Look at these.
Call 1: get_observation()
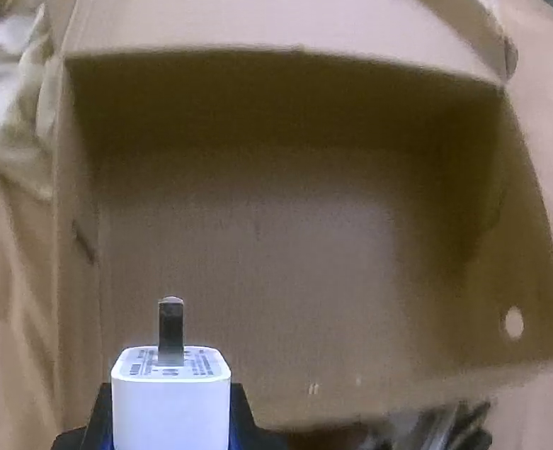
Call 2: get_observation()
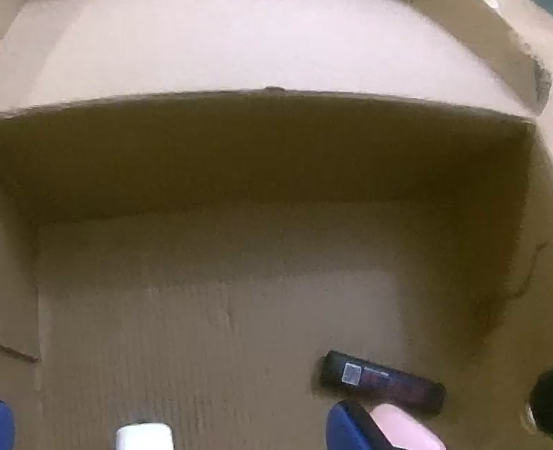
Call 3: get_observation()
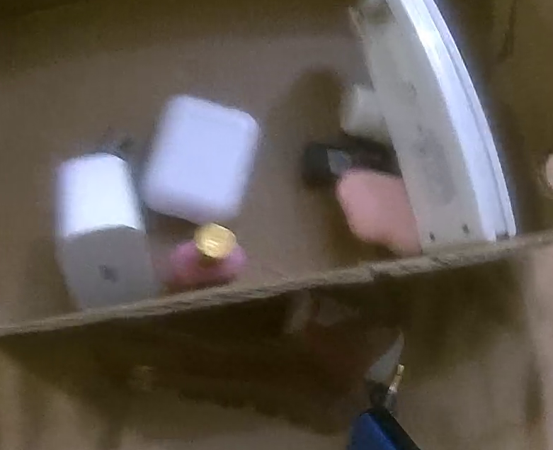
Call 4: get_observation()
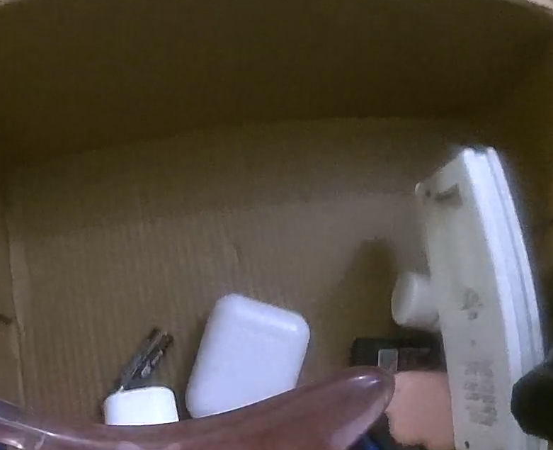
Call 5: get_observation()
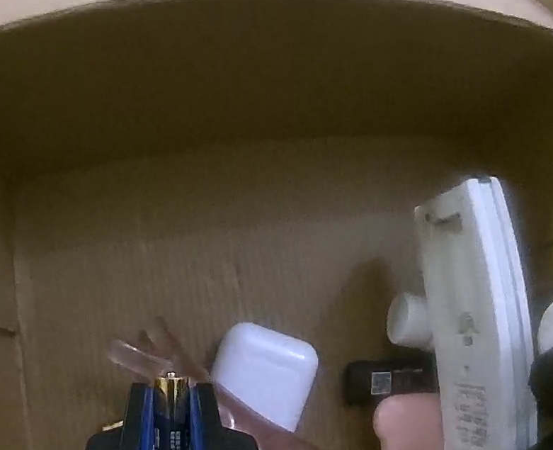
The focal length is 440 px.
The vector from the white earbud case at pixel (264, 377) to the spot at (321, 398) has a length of 1.4 inches.
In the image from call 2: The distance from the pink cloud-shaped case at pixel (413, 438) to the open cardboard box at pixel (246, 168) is 6.6 inches.
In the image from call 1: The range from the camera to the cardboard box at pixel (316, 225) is 12.2 inches.
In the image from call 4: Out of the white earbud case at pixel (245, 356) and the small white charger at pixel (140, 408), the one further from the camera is the white earbud case.
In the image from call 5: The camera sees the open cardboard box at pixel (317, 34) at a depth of 5.8 inches.
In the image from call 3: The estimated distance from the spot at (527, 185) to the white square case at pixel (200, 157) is 6.9 inches.
